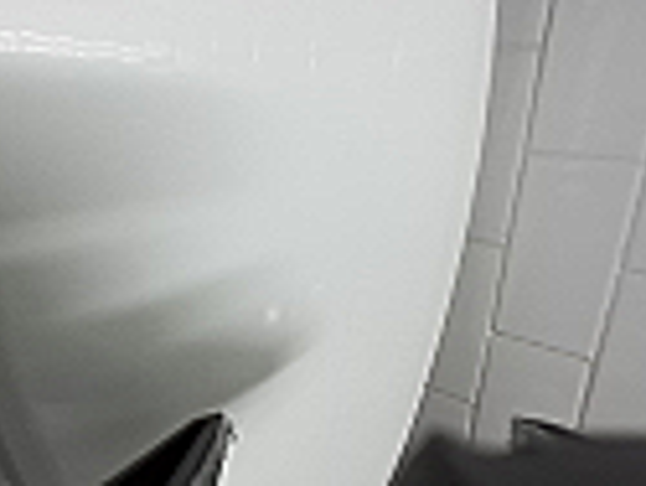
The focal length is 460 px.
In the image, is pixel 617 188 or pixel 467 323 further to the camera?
pixel 467 323

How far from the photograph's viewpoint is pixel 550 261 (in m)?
0.402

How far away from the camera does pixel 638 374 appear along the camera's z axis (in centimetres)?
38.1

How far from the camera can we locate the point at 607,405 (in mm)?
395

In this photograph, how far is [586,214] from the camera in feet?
1.263

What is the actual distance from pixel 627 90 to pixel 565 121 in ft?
0.138

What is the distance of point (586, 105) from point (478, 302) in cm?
18.0

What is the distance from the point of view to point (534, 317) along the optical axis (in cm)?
41.5

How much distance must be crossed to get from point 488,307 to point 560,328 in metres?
0.058

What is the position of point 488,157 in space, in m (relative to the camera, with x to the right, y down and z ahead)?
(0.141, -0.073, 0.416)

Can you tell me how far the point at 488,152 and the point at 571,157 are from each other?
2.43 inches

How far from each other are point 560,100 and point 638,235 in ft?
0.385

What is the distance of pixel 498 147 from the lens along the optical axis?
411 mm

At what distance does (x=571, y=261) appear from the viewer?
1.295ft

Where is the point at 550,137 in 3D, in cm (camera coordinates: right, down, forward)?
(18.0, -8.4, 39.0)

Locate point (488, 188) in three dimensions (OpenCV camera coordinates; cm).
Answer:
(14.2, -4.7, 42.0)

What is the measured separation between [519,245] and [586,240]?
48mm

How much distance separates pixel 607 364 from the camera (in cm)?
39.1

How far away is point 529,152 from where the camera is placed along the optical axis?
0.399 meters
